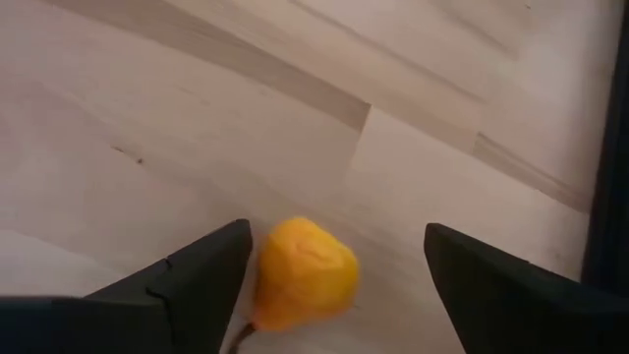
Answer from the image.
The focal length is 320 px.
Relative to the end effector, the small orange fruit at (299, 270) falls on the left.
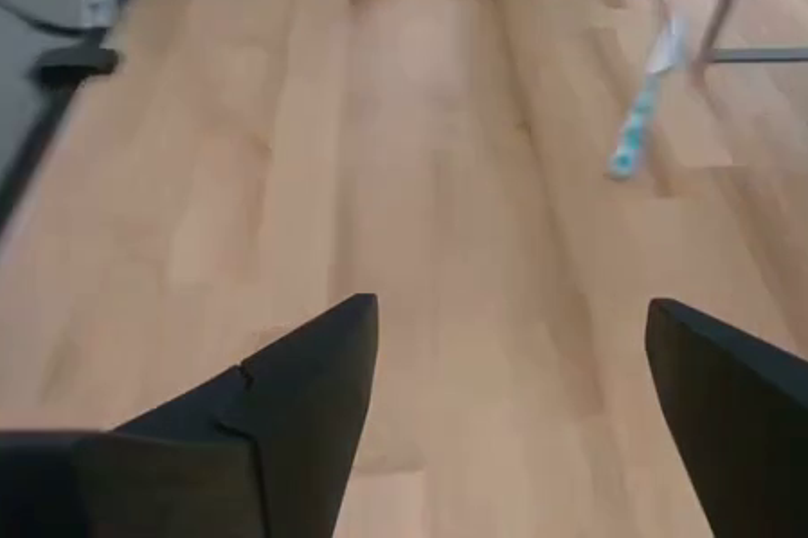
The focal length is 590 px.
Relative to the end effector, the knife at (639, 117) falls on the right.
